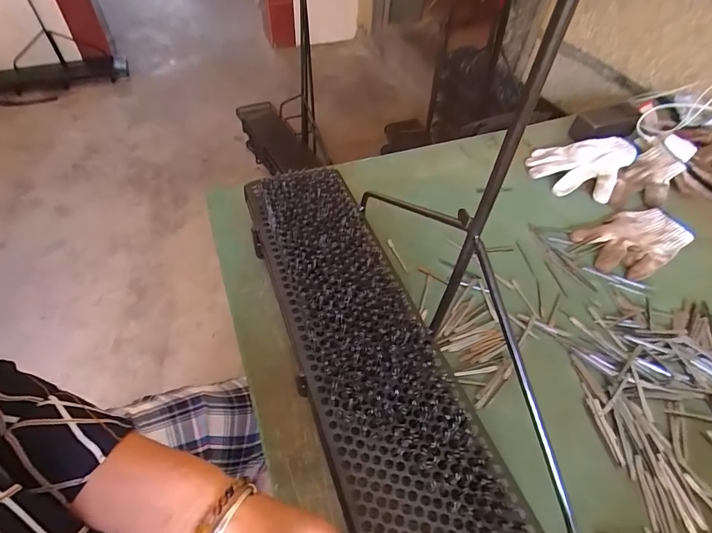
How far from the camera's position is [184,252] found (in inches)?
53.82

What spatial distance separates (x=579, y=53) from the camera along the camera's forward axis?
3.860ft

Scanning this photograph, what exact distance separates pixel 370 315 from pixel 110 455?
25.0 cm

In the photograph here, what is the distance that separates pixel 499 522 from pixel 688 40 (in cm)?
108.5

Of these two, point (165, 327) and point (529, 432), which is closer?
point (529, 432)

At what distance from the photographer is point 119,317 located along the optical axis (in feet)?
4.182

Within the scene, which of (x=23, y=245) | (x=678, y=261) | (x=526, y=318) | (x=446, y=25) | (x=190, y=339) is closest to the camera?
(x=526, y=318)

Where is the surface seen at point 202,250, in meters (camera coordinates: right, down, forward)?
(-0.539, -0.057, 1.380)

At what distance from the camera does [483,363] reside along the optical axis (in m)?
0.488

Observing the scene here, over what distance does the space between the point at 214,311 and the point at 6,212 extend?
1130mm

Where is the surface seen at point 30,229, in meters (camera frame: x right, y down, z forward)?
(-1.280, -0.149, 1.538)

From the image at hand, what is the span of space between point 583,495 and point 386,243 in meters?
0.379

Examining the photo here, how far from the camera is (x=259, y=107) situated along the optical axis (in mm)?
1599

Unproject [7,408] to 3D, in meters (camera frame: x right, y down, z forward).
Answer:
(-0.249, 0.101, 0.281)

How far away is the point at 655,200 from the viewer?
700 millimetres

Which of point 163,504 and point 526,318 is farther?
point 526,318

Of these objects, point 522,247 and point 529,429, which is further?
point 522,247

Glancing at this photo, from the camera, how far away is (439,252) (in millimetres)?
584

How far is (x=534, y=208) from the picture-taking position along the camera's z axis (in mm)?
677

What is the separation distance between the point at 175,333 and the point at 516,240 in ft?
3.295

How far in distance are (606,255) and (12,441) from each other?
712 mm

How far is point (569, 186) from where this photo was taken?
70.4 cm

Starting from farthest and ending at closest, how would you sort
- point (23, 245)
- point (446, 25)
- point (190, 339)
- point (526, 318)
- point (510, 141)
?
point (446, 25) > point (23, 245) > point (190, 339) > point (526, 318) > point (510, 141)
